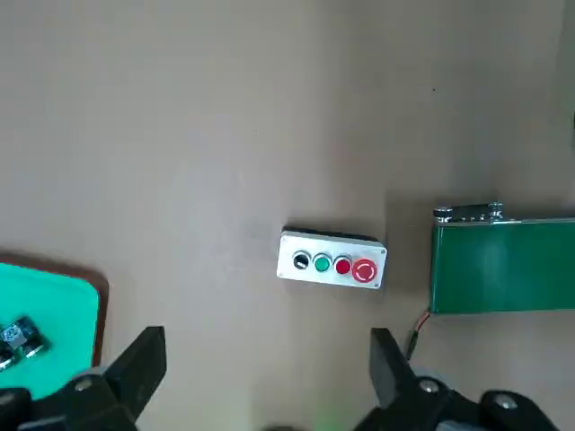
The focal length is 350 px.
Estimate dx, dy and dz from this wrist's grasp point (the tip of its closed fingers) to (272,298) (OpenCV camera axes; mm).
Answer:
(-22, 93, 488)

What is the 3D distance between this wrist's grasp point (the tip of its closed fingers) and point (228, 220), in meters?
0.47

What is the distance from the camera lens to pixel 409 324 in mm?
655

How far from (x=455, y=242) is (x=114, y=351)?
2.125 ft

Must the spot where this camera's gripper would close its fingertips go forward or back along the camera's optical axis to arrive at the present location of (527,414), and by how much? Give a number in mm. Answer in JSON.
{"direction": "back", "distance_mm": 71}

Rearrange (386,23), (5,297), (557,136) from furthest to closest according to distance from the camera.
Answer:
(5,297), (557,136), (386,23)

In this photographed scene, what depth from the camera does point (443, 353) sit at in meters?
0.67

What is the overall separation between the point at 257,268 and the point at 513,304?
440 millimetres

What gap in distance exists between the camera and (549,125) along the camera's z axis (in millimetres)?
583

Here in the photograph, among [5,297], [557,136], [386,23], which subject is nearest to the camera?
[386,23]

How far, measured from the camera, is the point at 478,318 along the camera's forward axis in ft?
2.15

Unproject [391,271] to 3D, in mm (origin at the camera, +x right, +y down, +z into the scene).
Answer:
(186, 93, 634)

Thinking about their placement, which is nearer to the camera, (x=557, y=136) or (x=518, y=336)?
(x=557, y=136)

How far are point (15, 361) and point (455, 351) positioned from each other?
829 mm

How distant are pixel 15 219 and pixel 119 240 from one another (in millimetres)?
184

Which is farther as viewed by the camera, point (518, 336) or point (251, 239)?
point (518, 336)

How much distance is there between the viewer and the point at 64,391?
94 millimetres

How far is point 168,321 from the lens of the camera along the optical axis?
0.65 metres

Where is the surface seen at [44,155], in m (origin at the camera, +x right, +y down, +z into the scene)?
(-0.415, -0.110, 0.587)

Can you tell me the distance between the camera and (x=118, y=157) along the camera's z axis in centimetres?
58.8

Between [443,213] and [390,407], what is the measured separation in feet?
1.71

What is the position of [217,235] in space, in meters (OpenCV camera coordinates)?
(-0.126, 0.027, 0.618)

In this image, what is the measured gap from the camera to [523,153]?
23.32 inches

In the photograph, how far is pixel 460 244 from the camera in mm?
560

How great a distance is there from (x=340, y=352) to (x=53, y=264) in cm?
55.6

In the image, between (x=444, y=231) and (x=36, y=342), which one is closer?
(x=444, y=231)

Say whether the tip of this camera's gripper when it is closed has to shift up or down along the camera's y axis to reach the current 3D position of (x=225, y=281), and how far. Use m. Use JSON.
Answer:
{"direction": "down", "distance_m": 0.061}
